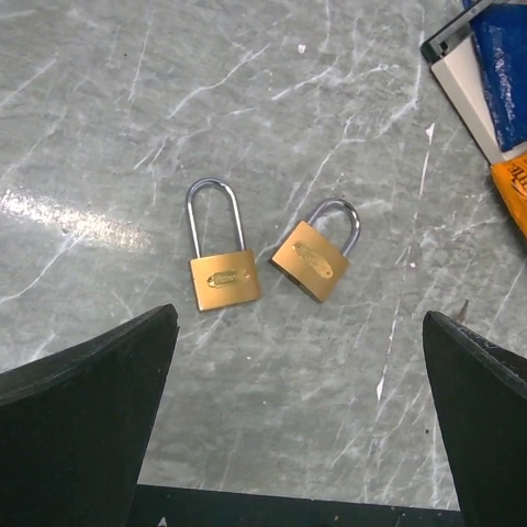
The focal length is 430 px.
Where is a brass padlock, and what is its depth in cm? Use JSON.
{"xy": [225, 279], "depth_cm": 37.4}
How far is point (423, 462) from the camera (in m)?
0.469
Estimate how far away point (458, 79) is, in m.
0.496
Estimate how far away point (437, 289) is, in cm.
49.5
